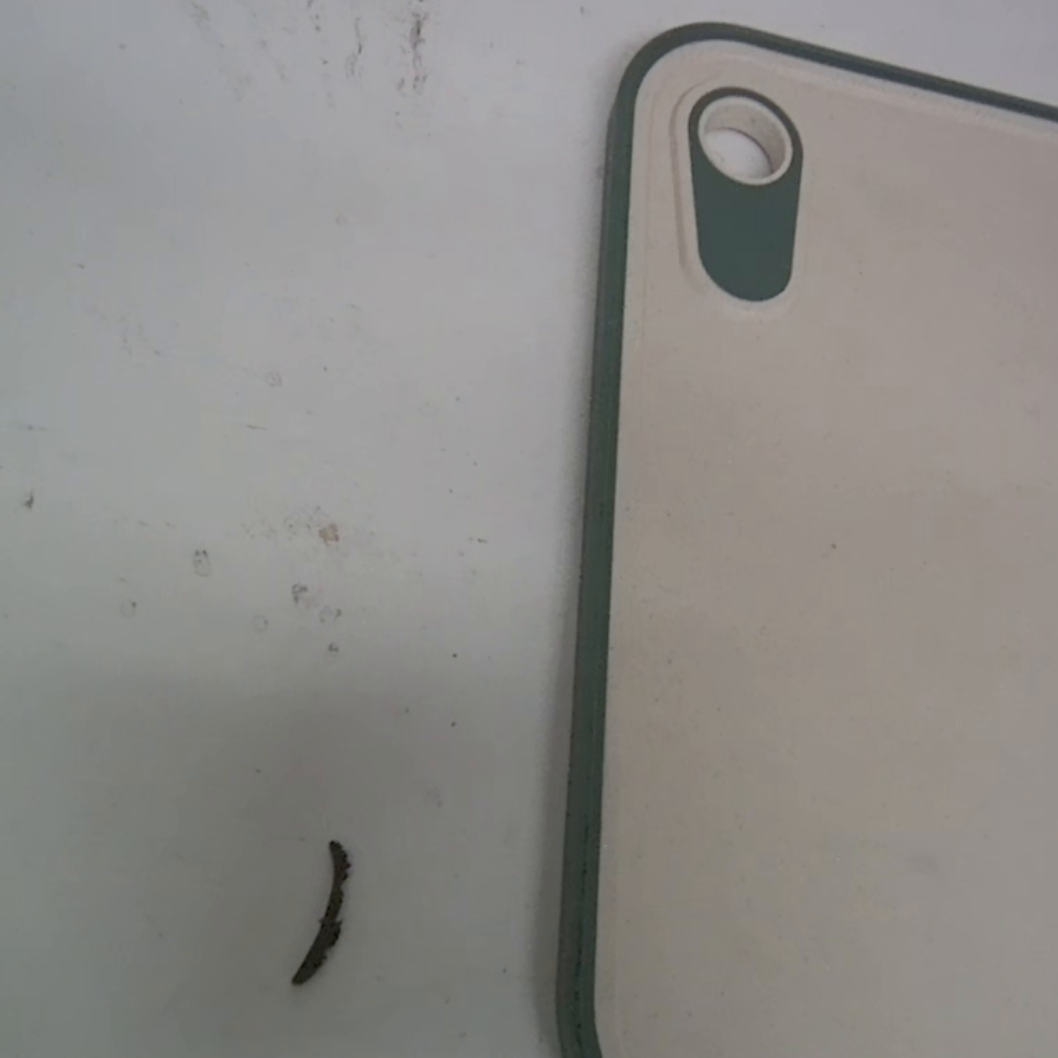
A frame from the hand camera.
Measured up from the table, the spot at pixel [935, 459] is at 0 millimetres.
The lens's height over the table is 194 millimetres.
